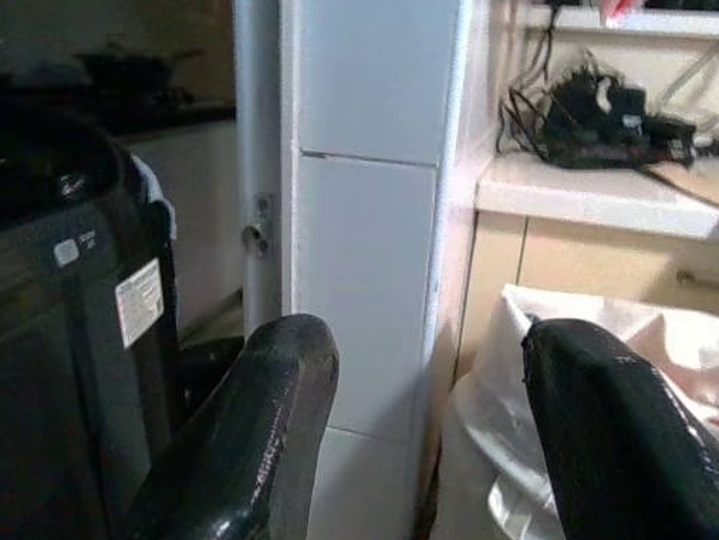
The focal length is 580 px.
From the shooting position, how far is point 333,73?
0.440 m

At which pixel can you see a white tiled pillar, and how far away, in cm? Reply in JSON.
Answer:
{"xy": [364, 226], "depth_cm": 48.2}

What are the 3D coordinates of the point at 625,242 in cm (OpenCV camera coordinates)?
(31.0, -3.2, 65.9)

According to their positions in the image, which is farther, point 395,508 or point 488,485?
point 395,508

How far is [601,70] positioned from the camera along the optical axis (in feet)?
3.382

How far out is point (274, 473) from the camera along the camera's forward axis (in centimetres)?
6.2

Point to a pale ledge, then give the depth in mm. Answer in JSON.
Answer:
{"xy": [607, 195], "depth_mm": 646}

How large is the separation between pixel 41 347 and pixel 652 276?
623mm

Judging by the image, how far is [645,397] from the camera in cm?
6.7

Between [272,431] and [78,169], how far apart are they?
15.12 inches

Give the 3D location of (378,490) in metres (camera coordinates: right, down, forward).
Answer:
(0.020, 0.230, 0.594)

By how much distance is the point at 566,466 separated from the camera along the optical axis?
0.082 m

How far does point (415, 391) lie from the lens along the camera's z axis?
53.6 cm

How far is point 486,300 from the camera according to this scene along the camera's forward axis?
2.399 ft

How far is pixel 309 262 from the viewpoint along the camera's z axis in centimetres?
50.6

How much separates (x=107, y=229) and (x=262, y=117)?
152mm

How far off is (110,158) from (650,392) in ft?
1.308

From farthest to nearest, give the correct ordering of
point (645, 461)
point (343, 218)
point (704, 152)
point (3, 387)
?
1. point (704, 152)
2. point (343, 218)
3. point (3, 387)
4. point (645, 461)

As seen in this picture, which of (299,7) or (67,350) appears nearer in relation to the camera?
(67,350)
